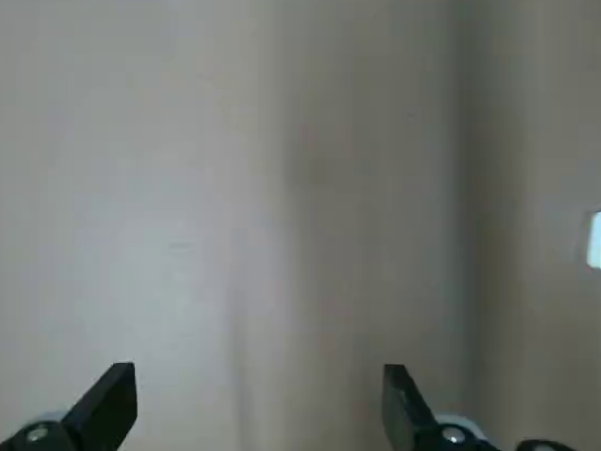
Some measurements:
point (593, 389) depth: 0.680m
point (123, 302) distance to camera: 0.556m
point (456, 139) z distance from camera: 0.599m
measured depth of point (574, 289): 0.653m
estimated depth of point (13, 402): 0.553m
